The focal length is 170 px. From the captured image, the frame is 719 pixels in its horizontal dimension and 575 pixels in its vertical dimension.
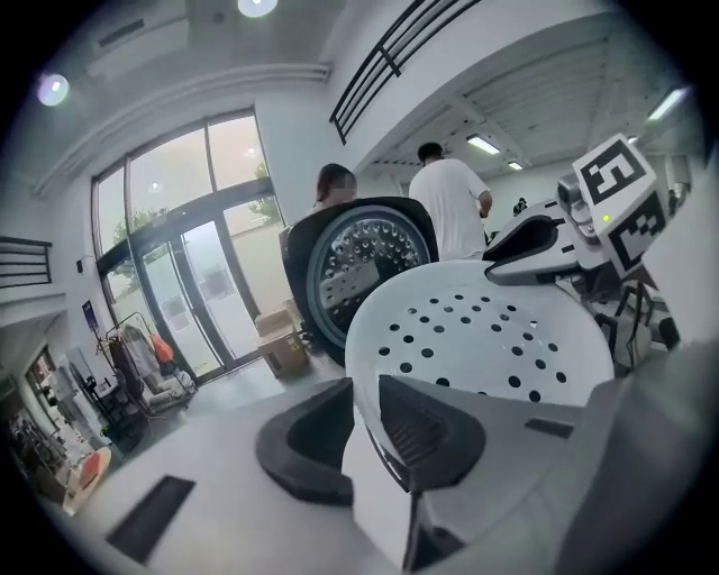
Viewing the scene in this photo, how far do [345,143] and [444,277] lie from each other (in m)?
3.316

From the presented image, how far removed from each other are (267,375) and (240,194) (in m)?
2.701

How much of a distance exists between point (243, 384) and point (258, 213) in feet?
8.325

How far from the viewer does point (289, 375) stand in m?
1.861

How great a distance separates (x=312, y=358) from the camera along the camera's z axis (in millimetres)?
2084

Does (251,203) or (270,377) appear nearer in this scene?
(270,377)

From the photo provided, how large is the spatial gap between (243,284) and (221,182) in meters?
1.682

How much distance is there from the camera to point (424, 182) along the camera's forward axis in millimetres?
1037

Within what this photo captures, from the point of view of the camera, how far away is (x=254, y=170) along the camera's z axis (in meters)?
2.126

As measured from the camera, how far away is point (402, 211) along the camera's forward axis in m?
0.253

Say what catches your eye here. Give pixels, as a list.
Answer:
- tray (484, 338)

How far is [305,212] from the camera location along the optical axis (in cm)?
241.5

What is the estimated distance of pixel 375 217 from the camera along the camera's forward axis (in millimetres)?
239

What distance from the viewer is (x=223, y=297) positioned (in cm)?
215.9

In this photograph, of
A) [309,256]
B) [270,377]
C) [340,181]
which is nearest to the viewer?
[309,256]

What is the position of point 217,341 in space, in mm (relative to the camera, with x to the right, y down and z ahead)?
(-2298, 809, 2127)

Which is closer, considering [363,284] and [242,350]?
[363,284]

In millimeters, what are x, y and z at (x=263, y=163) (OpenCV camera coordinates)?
(-1645, -2107, 2166)
